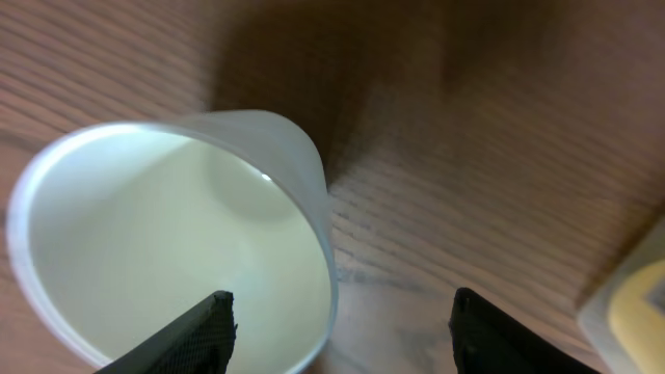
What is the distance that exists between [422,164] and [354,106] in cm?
4.0

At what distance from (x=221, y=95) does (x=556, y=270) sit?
0.18 meters

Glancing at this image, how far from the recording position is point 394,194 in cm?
15.9

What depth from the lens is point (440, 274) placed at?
0.572 ft

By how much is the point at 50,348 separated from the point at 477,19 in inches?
11.39

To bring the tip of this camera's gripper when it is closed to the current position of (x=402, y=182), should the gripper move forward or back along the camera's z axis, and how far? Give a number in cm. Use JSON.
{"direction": "forward", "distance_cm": 6.2}

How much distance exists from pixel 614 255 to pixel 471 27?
0.441ft

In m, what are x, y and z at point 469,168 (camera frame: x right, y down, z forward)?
(0.061, -0.008, 0.154)

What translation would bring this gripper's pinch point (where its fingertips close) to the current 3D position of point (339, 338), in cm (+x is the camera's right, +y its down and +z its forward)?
(0.3, 5.2, 9.6)

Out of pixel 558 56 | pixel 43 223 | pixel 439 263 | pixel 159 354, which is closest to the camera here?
pixel 159 354

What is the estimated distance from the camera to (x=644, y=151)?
0.486ft

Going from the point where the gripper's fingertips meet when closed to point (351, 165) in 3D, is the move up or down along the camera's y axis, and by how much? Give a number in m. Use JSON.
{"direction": "up", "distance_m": 0.044}

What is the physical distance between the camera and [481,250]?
0.17 metres

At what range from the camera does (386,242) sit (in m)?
0.17

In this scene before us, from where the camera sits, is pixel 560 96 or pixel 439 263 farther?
pixel 439 263

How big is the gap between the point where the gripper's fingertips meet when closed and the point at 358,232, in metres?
0.07

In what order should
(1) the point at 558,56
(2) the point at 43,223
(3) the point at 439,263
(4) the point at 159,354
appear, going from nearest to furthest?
(4) the point at 159,354 < (2) the point at 43,223 < (1) the point at 558,56 < (3) the point at 439,263

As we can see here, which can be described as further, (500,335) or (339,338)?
(339,338)

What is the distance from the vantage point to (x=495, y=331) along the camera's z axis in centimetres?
6.9

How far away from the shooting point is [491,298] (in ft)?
0.59

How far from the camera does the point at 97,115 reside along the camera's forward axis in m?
0.15

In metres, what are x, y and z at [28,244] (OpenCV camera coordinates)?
(-0.078, 0.015, 0.085)

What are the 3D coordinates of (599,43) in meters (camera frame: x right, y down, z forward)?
(0.105, -0.058, 0.133)

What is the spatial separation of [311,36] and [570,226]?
15.0cm

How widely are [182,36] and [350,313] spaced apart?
15.6 cm

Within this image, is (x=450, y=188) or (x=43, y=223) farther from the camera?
(x=450, y=188)

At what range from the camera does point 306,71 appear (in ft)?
0.46
